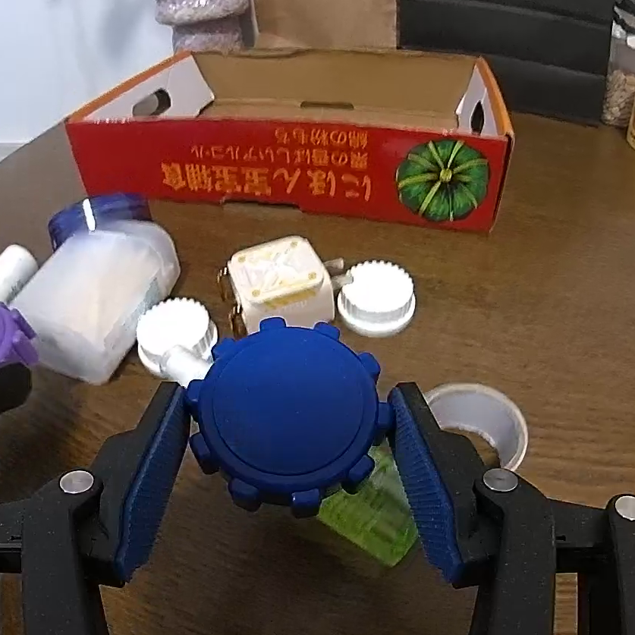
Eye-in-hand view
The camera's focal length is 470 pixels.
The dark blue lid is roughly 5.3 cm across.
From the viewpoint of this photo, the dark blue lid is 10.6 cm away.
